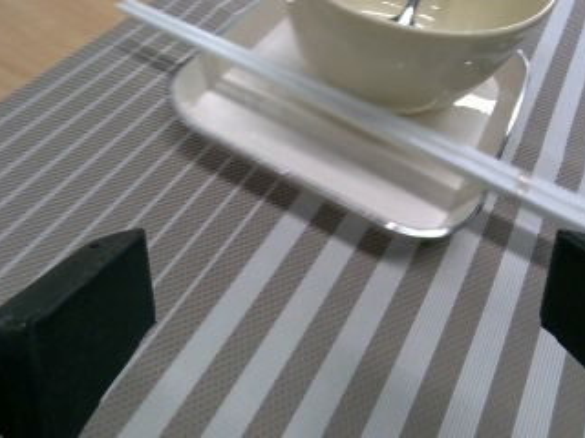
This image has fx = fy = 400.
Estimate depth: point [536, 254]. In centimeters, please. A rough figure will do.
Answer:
Point [536, 254] sits about 17 cm away.
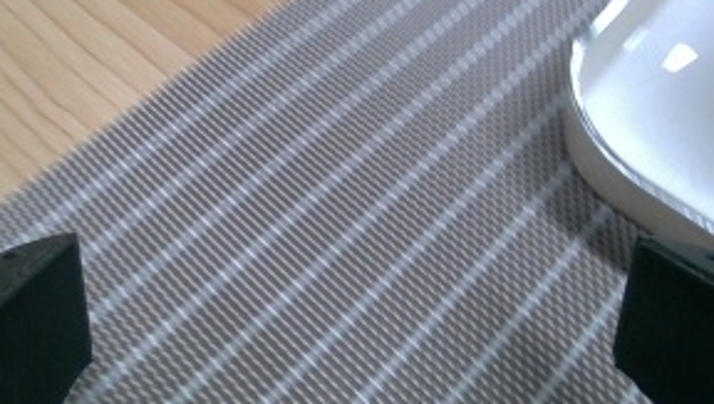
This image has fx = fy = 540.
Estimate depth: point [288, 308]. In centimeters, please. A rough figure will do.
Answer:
Point [288, 308] sits about 11 cm away.
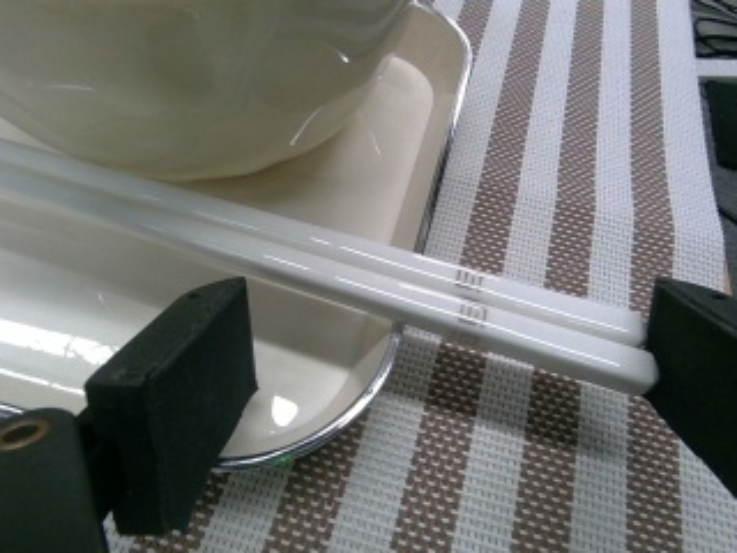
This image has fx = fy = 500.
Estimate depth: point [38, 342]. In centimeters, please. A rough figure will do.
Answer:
Point [38, 342] sits about 11 cm away.
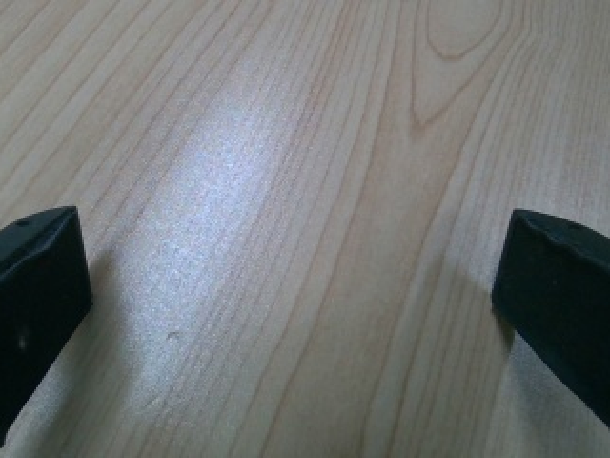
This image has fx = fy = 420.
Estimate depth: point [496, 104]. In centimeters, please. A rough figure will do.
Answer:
Point [496, 104] sits about 12 cm away.
